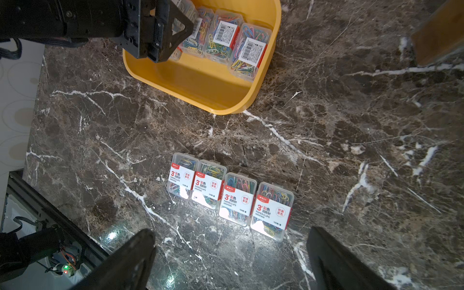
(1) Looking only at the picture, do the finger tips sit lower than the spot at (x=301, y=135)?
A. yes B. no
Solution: A
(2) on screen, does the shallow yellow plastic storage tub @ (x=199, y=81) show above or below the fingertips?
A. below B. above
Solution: B
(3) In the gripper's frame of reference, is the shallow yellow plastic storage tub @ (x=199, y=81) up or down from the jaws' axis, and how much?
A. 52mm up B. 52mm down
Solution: A
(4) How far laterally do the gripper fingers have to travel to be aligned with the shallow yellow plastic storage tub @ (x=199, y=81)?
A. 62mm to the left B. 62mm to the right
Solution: A
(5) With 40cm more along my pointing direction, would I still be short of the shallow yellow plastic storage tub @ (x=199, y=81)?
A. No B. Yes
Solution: A
